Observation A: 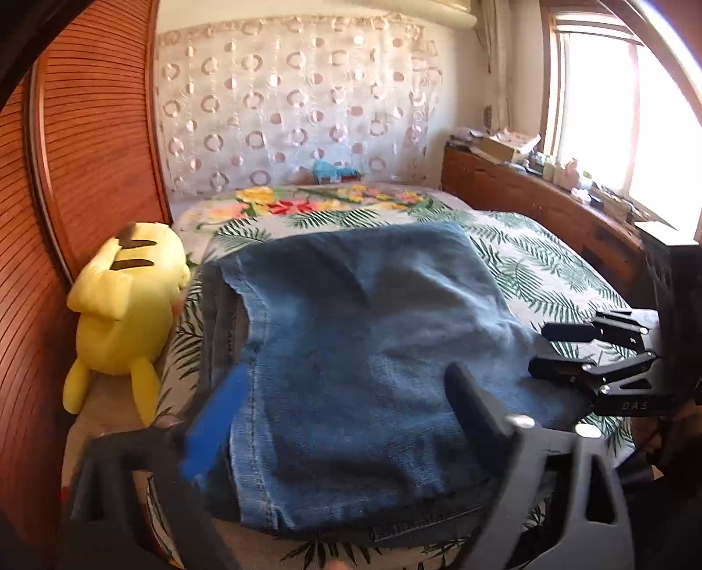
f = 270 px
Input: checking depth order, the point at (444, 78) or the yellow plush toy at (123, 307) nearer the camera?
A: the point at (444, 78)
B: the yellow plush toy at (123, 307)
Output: B
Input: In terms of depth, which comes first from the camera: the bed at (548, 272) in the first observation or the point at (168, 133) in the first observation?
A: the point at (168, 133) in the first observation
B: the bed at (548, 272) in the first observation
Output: B
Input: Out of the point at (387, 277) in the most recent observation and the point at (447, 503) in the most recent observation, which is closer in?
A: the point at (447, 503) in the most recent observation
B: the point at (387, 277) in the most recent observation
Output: A
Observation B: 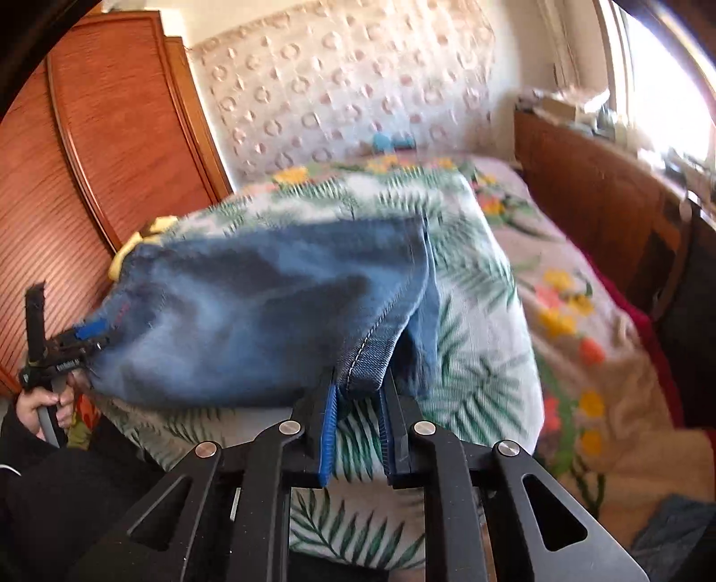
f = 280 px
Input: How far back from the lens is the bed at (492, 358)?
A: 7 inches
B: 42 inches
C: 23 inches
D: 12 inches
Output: A
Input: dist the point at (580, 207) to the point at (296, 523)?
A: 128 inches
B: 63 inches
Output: B
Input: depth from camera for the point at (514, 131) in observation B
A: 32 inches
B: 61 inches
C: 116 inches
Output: B
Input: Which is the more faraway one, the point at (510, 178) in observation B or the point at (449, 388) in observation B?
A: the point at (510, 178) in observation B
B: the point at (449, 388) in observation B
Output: A
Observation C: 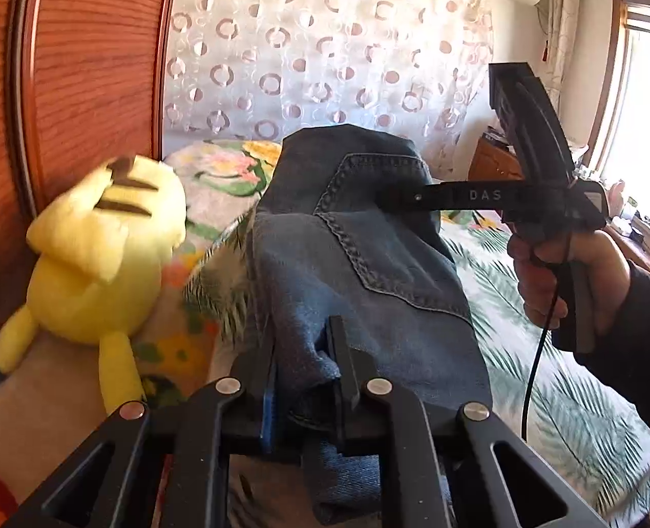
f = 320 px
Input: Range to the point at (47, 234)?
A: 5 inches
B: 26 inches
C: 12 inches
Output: C
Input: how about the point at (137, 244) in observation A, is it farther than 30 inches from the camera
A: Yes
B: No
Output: B
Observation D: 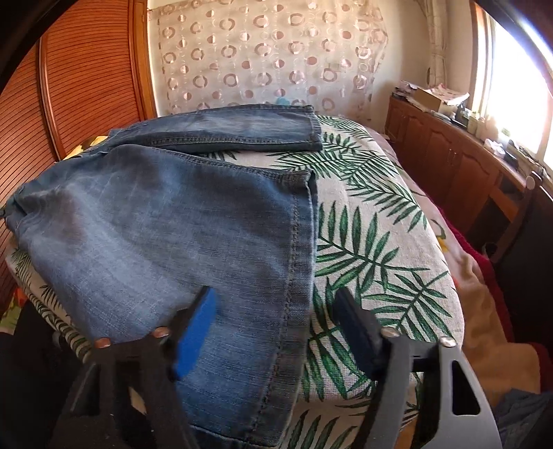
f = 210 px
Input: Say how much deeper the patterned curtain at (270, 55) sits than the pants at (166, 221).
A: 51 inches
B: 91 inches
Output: A
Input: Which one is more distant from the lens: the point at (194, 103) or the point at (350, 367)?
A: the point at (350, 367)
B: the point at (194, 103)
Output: B
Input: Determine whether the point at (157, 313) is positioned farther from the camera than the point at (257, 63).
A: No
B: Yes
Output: A
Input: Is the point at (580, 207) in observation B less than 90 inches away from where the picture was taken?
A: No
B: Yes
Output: B
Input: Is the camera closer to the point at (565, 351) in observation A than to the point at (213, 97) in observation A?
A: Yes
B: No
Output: A
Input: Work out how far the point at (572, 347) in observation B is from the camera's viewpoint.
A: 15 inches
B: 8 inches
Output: A
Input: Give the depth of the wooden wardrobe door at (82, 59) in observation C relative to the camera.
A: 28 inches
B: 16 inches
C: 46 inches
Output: B
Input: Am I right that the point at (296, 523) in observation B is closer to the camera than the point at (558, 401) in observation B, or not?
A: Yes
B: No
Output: A
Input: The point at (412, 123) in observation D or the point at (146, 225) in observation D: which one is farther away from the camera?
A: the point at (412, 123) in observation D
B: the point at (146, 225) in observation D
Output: A
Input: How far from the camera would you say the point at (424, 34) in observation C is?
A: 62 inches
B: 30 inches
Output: A
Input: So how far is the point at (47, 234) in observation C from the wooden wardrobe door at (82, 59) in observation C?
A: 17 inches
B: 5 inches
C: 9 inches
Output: A
